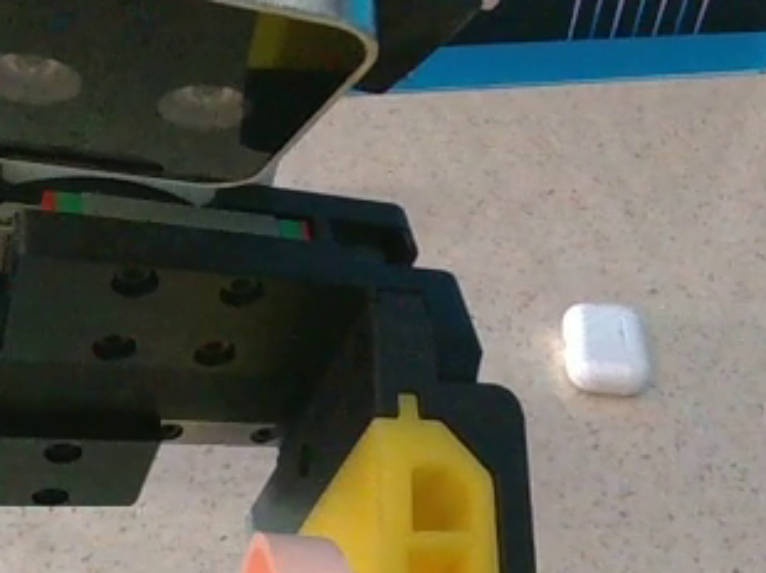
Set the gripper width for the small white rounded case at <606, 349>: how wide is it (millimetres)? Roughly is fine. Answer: ~48 mm
